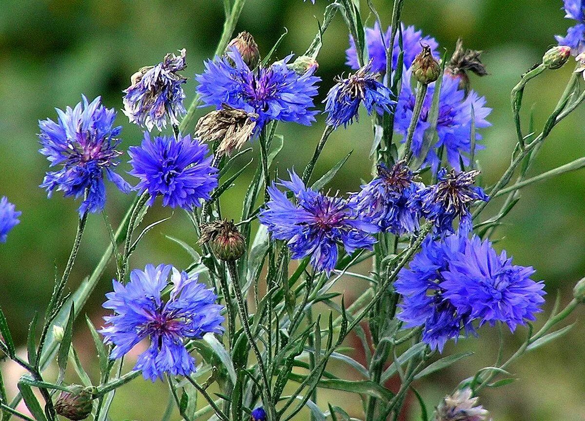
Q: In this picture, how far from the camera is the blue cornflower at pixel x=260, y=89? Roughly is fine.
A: about 41 centimeters
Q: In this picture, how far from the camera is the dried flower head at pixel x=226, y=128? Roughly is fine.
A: about 40 centimeters
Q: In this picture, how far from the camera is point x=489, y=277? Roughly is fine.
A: about 41 centimeters
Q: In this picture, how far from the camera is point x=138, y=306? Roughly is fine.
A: about 40 centimeters
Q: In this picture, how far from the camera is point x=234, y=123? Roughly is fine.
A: about 40 centimeters
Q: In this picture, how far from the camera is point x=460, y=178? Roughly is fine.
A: about 41 centimeters
